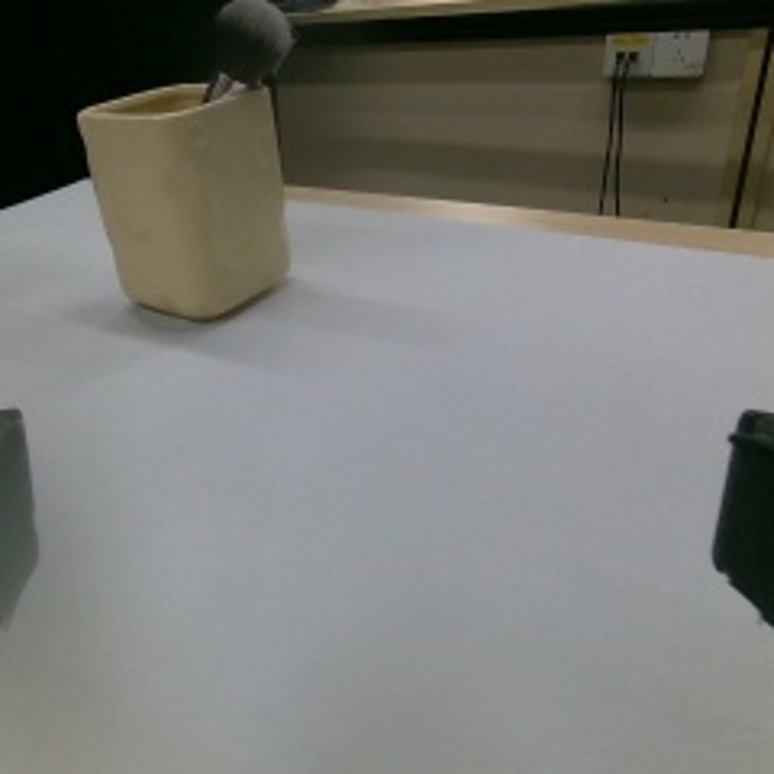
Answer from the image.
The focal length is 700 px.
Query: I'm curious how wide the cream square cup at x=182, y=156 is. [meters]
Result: 0.098
